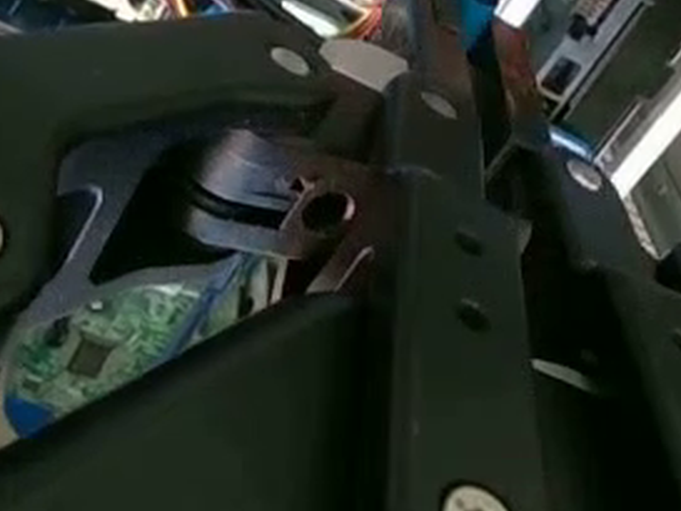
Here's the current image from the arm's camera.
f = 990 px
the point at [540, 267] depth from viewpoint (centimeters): 11.8
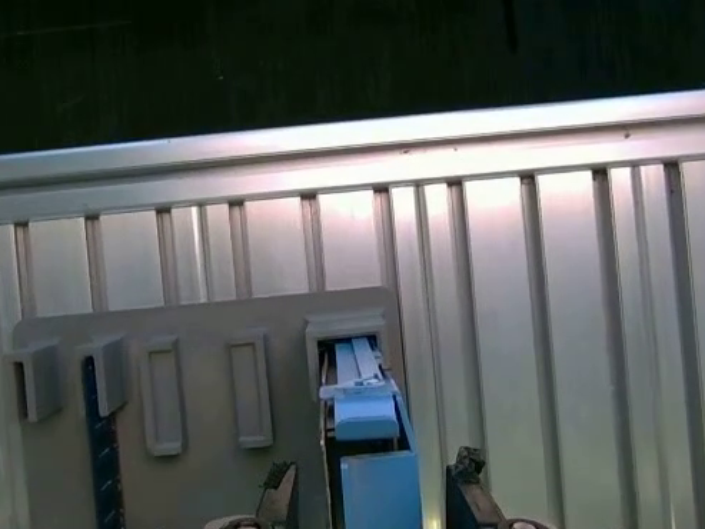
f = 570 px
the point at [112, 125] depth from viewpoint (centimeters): 109.8
